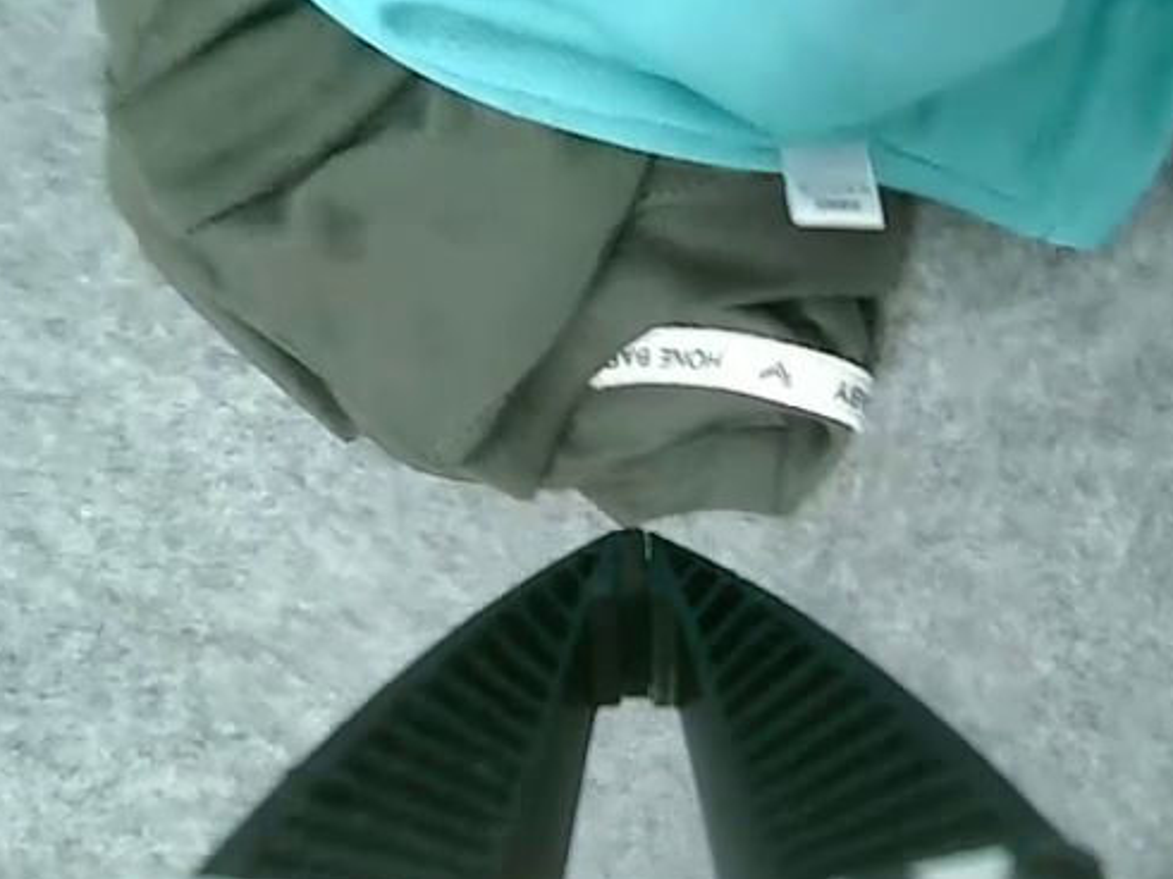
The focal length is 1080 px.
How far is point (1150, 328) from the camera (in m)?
0.195
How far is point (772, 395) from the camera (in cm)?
17.9
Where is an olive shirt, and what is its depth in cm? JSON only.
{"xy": [404, 261], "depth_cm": 16.1}
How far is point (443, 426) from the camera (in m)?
0.174
